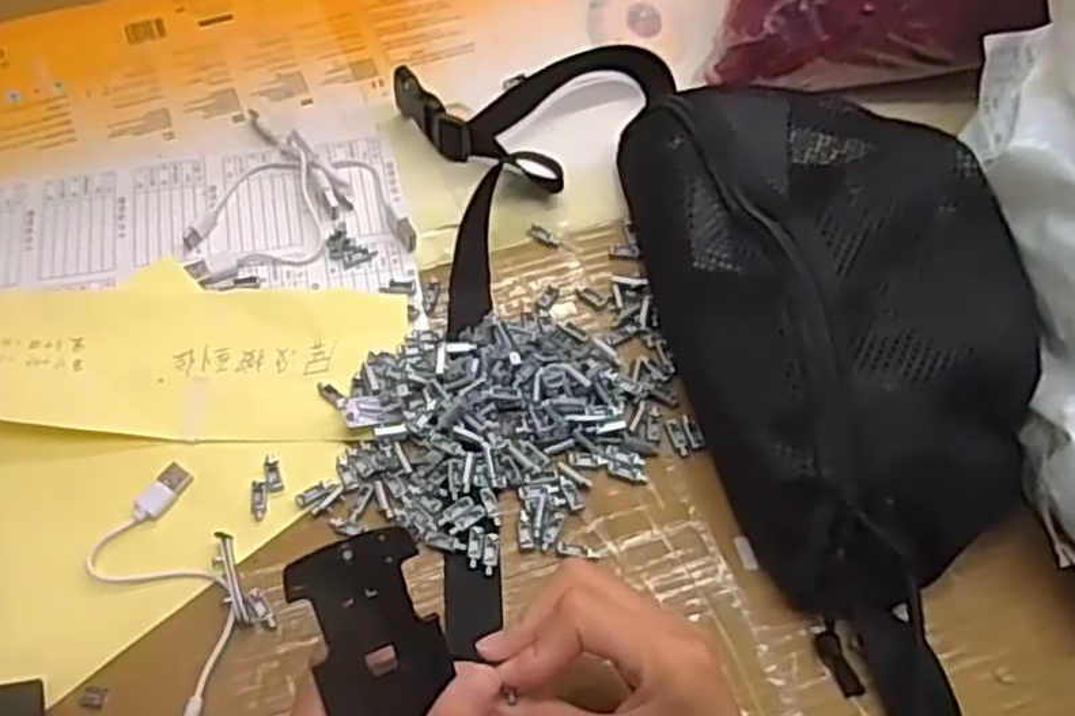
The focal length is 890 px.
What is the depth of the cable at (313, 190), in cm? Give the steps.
Edge pixels: (181, 237), (416, 237)
Physical size ≈ 13.1 cm
Apparent size = 416 − 181 = 235 px
Depth = focal length × physical size ÷ apparent size = 890 × 13.1 ÷ 235 = 49.6 cm
